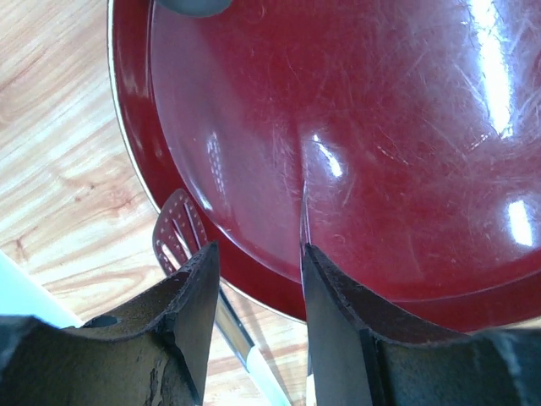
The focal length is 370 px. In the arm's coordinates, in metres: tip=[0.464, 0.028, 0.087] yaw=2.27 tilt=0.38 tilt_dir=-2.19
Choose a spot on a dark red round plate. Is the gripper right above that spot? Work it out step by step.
Dark red round plate: pixel (423, 107)
Where the gripper would land: (273, 176)
Error right in the picture ≈ 0.074 m
Error up in the picture ≈ 0.043 m
Picture right, in the arm's axes = (cos(yaw), sin(yaw)) = (cos(2.27), sin(2.27)) = (-0.644, 0.765)
Picture up, in the arm's axes = (-sin(yaw), cos(yaw)) = (-0.765, -0.644)
Move = error right · picture right + error up · picture up = 0.074 · (-0.644, 0.765) + 0.043 · (-0.765, -0.644) = (-0.081, 0.029) m
New position = tip + move = (0.464, 0.028) + (-0.081, 0.029) = (0.383, 0.057) m
Distance to move = √((-0.081)² + 0.029²) = 0.086 m
Lined up (within 0.02 m)? 0.086 ≥ 0.02, so no
